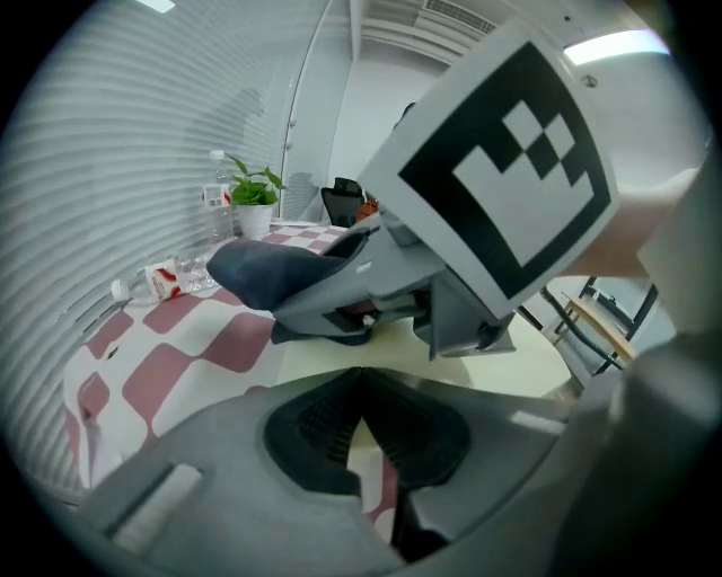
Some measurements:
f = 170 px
In this photo, of pixel (x=339, y=211) and pixel (x=254, y=384), the one closer to the camera is pixel (x=254, y=384).
By my estimate, the cloth at (x=266, y=274) is 11.7 cm from the camera.
In camera coordinates, the board at (x=340, y=355) has a depth of 11.9 cm.
